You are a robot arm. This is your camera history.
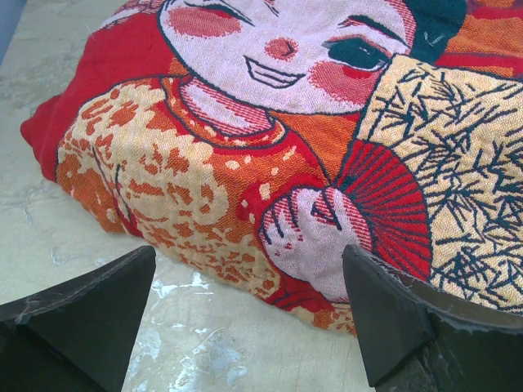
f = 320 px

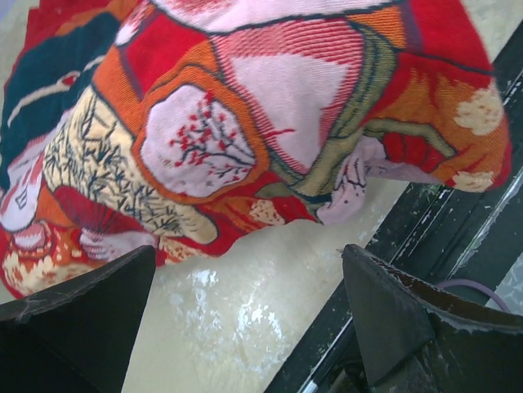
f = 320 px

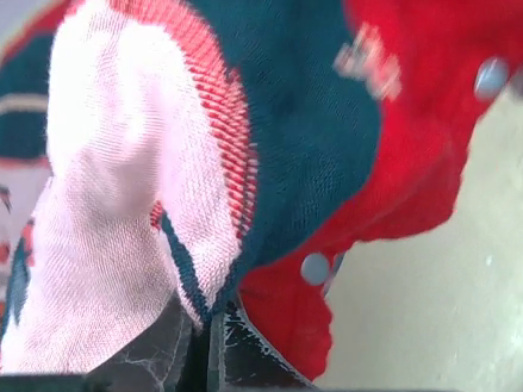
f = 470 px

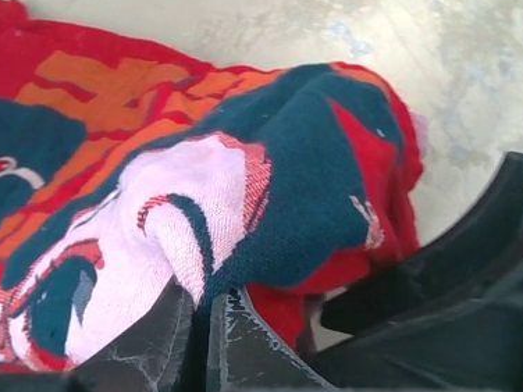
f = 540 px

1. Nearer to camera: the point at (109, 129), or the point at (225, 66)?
point at (109, 129)
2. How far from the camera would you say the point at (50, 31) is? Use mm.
595
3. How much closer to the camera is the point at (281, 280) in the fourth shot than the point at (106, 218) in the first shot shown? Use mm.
79
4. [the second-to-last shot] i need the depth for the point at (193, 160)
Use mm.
117
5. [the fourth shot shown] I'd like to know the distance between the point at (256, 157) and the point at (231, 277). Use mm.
40
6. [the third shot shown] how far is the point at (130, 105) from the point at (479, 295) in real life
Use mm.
433
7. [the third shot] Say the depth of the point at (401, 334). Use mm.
450
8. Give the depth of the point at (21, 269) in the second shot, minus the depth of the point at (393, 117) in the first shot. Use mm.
136
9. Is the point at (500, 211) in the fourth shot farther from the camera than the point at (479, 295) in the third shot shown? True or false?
False.
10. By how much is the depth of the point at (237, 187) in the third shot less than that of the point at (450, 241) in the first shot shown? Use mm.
42
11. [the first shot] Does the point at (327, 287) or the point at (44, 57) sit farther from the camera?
point at (44, 57)
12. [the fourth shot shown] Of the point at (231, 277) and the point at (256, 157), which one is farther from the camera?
point at (256, 157)
